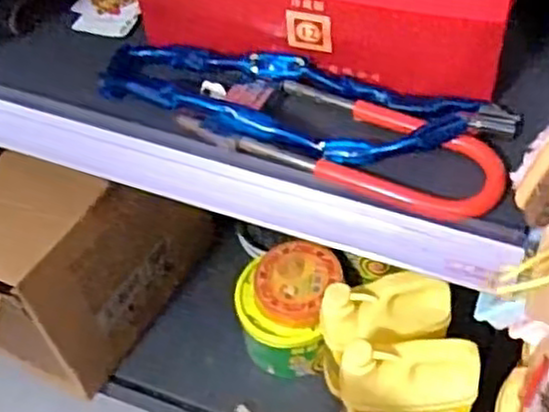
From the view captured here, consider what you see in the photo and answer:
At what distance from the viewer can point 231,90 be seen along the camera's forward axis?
2.011 ft

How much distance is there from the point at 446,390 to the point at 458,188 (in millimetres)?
293

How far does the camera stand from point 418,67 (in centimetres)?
57.8

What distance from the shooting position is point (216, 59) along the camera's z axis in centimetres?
62.2

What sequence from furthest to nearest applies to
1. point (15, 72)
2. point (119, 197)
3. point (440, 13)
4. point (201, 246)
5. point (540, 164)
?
1. point (201, 246)
2. point (119, 197)
3. point (15, 72)
4. point (440, 13)
5. point (540, 164)

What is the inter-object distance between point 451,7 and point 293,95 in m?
0.151

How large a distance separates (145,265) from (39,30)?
0.340m

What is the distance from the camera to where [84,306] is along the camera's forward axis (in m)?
0.871

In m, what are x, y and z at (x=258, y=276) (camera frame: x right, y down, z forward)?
(-0.018, 0.087, 0.916)

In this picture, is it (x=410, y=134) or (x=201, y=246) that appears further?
(x=201, y=246)

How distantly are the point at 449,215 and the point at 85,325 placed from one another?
507mm

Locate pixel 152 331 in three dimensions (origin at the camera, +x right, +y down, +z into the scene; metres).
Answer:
(-0.161, 0.168, 1.016)

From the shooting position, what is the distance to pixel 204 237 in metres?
1.029

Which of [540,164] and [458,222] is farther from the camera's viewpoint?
[458,222]

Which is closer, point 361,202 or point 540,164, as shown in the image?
point 540,164

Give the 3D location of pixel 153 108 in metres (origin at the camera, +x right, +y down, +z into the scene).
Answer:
(-0.098, -0.080, 0.617)

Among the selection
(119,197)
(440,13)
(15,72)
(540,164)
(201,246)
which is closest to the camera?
(540,164)

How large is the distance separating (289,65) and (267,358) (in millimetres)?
456

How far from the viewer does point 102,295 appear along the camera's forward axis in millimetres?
894

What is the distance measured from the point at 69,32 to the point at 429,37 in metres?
0.350

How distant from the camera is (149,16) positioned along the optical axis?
648 mm

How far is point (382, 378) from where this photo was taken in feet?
2.483

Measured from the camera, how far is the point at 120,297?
931 mm
